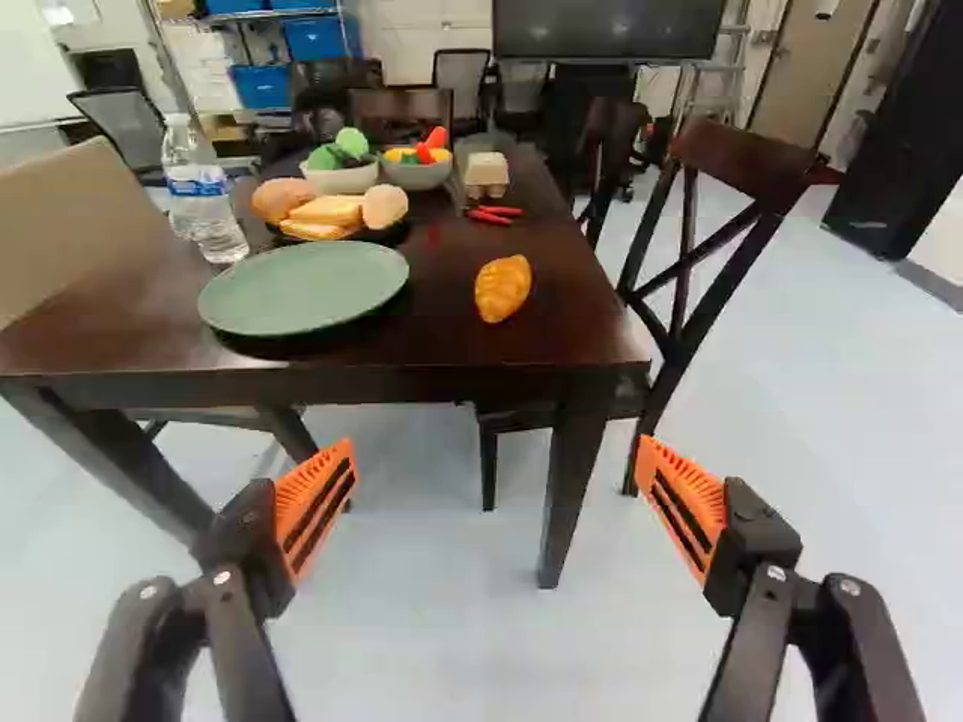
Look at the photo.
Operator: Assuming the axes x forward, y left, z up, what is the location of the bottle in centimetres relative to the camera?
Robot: (46.3, 38.3, 23.9)
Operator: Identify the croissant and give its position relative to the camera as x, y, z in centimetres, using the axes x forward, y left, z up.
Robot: (41.1, -0.8, 10.2)
